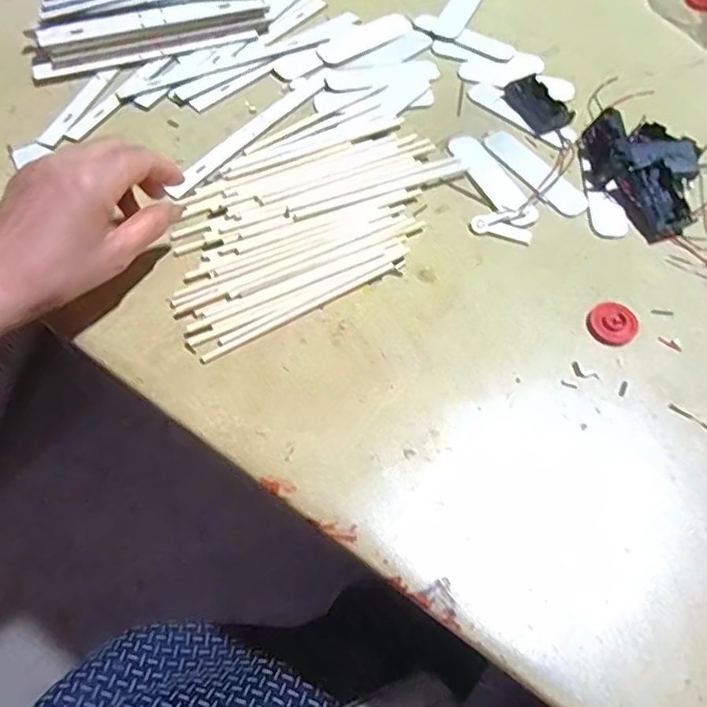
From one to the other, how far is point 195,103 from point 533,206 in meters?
0.30

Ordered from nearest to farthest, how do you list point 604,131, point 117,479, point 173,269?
point 173,269 → point 604,131 → point 117,479

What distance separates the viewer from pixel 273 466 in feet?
1.13

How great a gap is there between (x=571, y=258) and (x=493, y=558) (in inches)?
9.09

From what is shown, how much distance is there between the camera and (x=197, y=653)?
0.49m

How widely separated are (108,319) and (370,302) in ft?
0.59

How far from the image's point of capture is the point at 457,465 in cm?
35.1

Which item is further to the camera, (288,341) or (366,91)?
(366,91)

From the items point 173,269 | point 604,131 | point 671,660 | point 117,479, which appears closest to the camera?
point 671,660

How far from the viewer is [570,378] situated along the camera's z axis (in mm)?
379

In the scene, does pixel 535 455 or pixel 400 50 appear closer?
pixel 535 455

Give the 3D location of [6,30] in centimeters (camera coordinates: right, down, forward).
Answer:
(-31.3, -29.1, 51.3)

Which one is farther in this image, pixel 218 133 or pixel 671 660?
pixel 218 133

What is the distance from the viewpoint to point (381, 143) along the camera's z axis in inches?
18.36

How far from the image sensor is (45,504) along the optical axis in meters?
0.98

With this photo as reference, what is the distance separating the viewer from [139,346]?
37.9 cm

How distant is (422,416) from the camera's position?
0.36 m

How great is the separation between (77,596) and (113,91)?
2.707 feet

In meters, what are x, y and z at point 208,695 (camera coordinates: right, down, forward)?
(-0.111, 0.261, 0.431)

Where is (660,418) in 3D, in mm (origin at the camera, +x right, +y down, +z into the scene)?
(198, 42, 366)

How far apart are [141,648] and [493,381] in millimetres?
381

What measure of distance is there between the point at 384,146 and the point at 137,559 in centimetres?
83.5

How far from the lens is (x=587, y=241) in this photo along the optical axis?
43.7 centimetres
